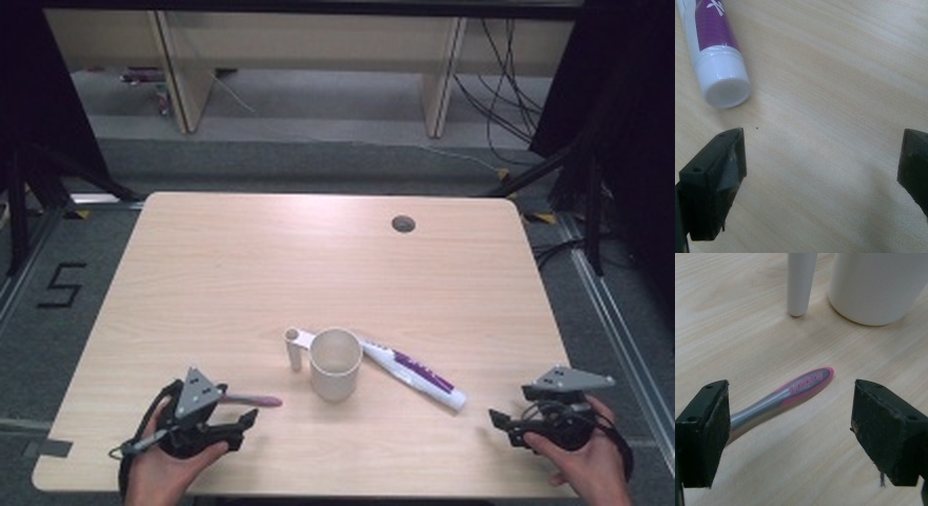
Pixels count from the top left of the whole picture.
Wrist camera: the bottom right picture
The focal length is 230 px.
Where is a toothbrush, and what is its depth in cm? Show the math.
Location: (783, 400)
Edge pixels: (772, 394), (782, 412)
Size in the image = √((782 − 772)² + (412 − 394)²) = 21 px
Actual size ≈ 1.4 cm
Depth = focal length × actual size ÷ size in the image = 230 × 1.4 ÷ 21 = 15.3 cm
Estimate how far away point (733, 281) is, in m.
0.218
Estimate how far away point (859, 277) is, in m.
0.161
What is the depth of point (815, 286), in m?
0.216
